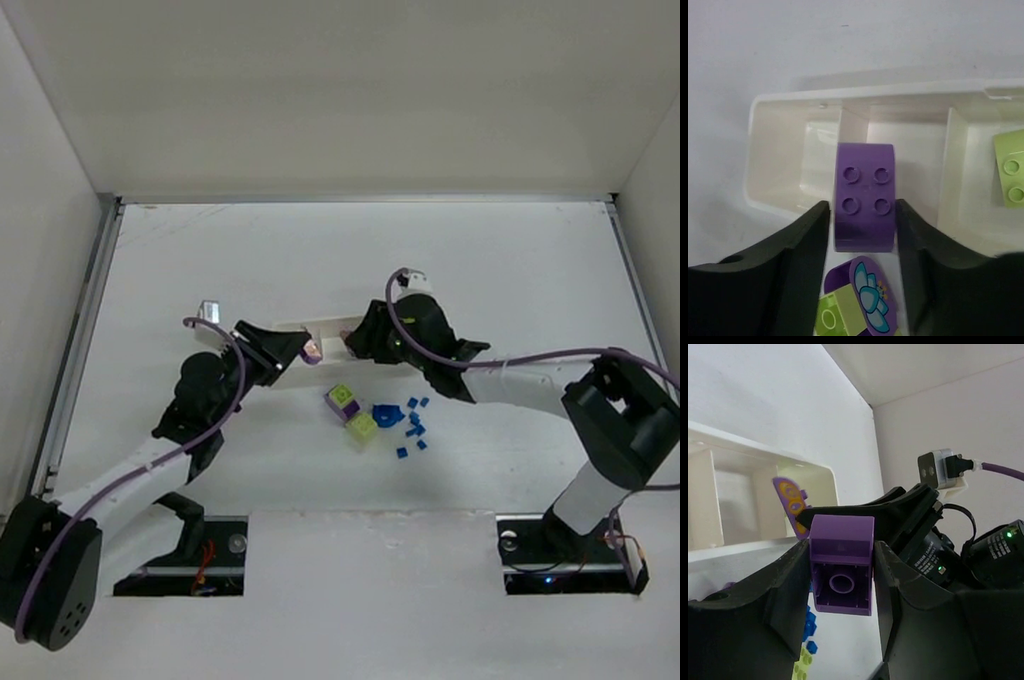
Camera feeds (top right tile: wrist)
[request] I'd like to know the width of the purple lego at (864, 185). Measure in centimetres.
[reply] I'd put it at 3.1 centimetres.
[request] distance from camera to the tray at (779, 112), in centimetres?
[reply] Its depth is about 25.9 centimetres.
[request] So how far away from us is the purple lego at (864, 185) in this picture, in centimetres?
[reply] Estimated at 14.3 centimetres.
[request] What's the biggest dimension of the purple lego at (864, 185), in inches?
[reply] Best guess, 2.3 inches.
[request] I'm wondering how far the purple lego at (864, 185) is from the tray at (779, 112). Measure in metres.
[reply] Best guess: 0.156 metres.
